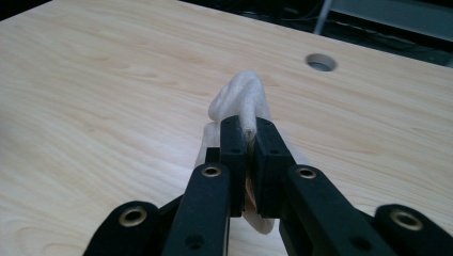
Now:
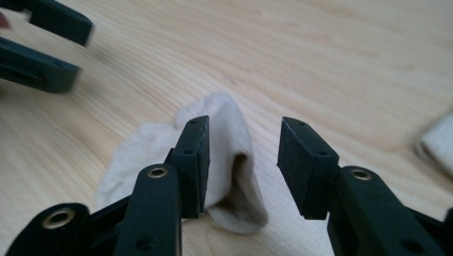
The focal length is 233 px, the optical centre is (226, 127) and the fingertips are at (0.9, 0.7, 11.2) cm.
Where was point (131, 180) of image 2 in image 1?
out of view
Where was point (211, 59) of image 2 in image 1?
[77, 111]
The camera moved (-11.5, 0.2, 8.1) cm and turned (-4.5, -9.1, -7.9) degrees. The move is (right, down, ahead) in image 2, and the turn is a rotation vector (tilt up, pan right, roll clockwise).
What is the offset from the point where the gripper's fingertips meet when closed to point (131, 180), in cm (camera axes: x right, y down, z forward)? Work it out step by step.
Same point in image 1: out of view, so can't triangulate
Depth by eye: about 14.2 cm
Right of the camera = (x - centre x) * depth / focal length = (131 - 226) * 14.2 / 233 = -5.8 cm
Down from the camera = (y - centre y) * depth / focal length = (180 - 127) * 14.2 / 233 = 3.2 cm
Offset = (right, down, depth) - fingertips = (-5.8, 3.2, 14.2) - (0.9, 0.7, 11.2) = (-6.7, 2.5, 3.0) cm
Is that point where the fingertips would close? no
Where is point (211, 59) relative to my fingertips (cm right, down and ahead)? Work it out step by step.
Same point in image 1: (77, 111)
Lens distortion: small
Without the rotation = (77, 111) rotated by (4.5, 9.1, 7.9) degrees = (128, 78)
Shift in x = 128 - 211 = -83 px
Pixels from centre = 128 - 226 = -98 px
Depth = (focal length * move right - pixels from centre * move ahead) / shift = (233 * (-11.5) - (-98) * 8.1) / (-83) = (-2679.5 - (-793.8)) / (-83) = -1885.7 / (-83) = 22.7 cm
Right of the camera = (x - centre x) * depth / focal length = (211 - 226) * 22.7 / 233 = -1.5 cm
Down from the camera = (y - centre y) * depth / focal length = (59 - 127) * 22.7 / 233 = -6.6 cm
Offset = (right, down, depth) - fingertips = (-1.5, -6.6, 22.7) - (0.9, 0.7, 11.2) = (-2.4, -7.3, 11.5) cm
Is that point where the fingertips would close? no
